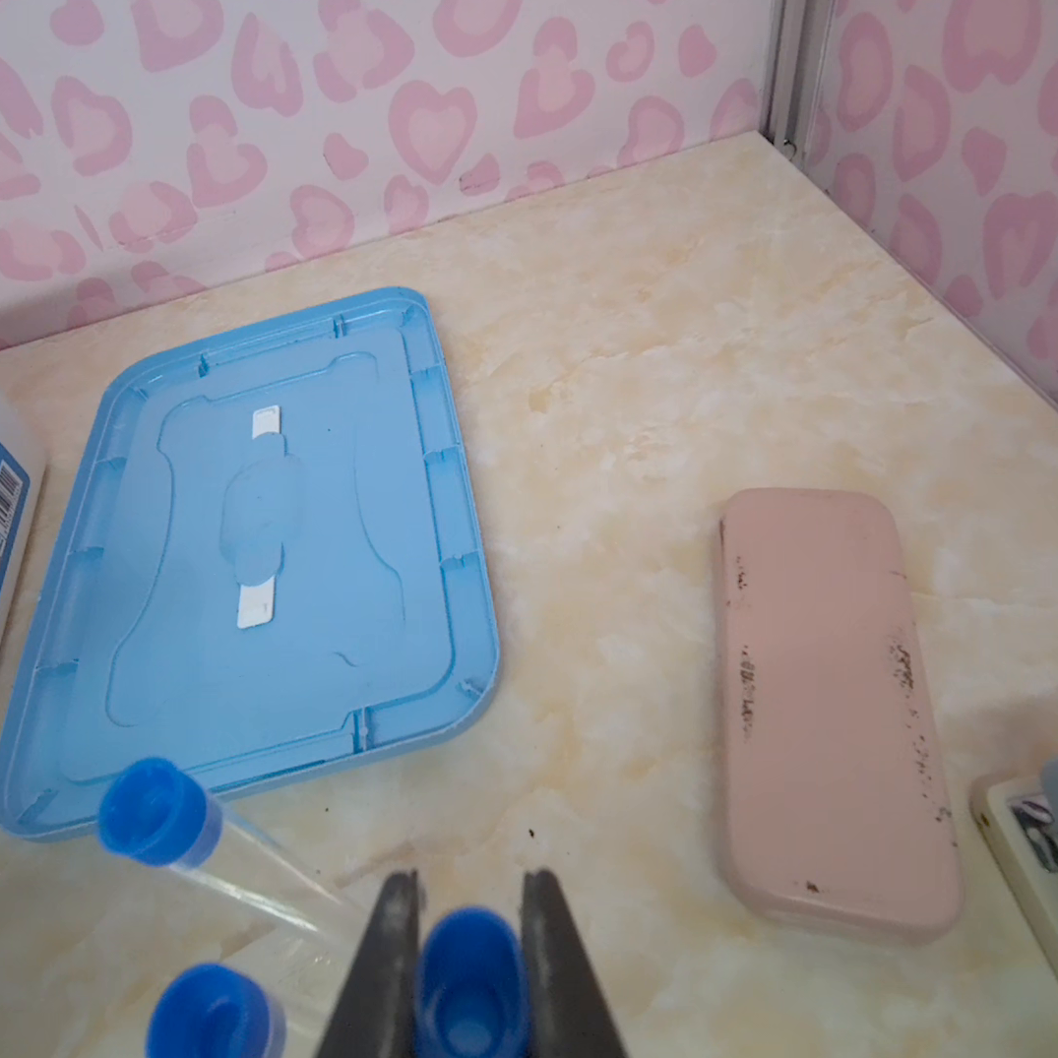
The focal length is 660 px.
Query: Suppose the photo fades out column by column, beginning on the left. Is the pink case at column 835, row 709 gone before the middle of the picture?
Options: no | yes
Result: no
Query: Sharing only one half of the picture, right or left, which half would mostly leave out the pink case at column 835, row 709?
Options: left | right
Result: left
